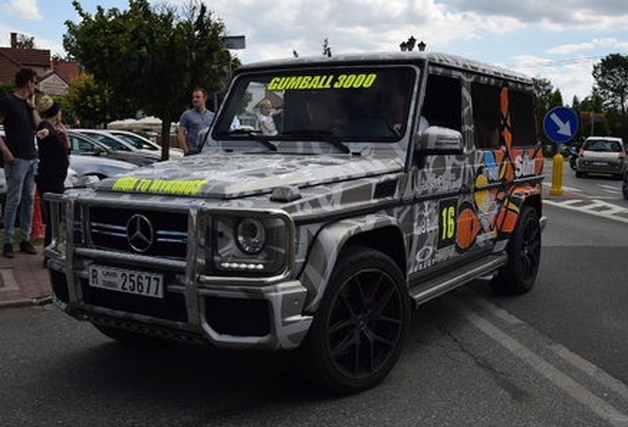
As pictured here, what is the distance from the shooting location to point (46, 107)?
846 centimetres

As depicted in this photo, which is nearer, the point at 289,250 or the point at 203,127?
the point at 289,250

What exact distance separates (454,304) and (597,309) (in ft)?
4.02

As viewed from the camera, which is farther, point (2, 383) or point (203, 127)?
point (203, 127)

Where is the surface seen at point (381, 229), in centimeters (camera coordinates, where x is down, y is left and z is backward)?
(9, -40, -441)

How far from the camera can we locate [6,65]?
194 ft

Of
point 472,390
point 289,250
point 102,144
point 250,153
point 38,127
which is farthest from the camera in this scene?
point 102,144

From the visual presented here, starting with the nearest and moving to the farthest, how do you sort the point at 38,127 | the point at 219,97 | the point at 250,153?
the point at 250,153 < the point at 219,97 < the point at 38,127

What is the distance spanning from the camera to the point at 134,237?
3.88 m

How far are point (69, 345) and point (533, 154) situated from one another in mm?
4512

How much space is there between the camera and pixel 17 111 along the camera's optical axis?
7.98 m

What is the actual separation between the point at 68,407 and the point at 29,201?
16.2 feet

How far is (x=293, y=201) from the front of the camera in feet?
12.0

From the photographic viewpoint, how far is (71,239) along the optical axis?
4142 millimetres

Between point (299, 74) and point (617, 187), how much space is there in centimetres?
2135

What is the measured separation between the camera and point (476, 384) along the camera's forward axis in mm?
4343

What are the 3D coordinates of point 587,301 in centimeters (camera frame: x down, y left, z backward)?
(80, -249, -666)

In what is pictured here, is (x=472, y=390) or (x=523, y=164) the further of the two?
(x=523, y=164)

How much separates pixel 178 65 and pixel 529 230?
42.4 feet

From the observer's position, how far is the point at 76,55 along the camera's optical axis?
64.0 ft

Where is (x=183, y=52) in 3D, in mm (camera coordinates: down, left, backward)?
(-3869, 3143, -17990)

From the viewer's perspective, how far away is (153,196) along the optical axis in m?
3.88

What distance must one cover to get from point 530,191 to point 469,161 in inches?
64.5
